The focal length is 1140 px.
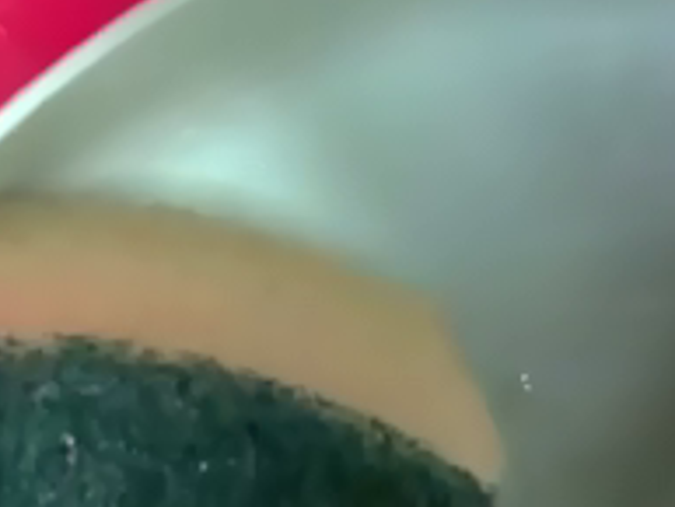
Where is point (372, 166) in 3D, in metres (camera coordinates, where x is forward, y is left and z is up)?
(0.103, -0.003, 0.008)

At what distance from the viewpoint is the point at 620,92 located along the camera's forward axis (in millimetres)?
108

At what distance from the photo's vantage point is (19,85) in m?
0.099

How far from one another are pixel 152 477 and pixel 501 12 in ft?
0.168

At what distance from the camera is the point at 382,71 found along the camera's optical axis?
3.90 inches

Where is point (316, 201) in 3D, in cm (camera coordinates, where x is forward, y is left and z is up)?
(10.2, 0.2, 0.5)

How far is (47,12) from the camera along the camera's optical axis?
0.099 m

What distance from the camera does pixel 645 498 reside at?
0.399 ft

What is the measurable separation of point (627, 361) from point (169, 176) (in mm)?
50

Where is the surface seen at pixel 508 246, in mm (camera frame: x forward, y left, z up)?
(111, -15, 0)

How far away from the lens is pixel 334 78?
98mm

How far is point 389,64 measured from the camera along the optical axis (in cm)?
9.9

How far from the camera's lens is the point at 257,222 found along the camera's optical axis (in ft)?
0.328

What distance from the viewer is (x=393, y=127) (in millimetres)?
102
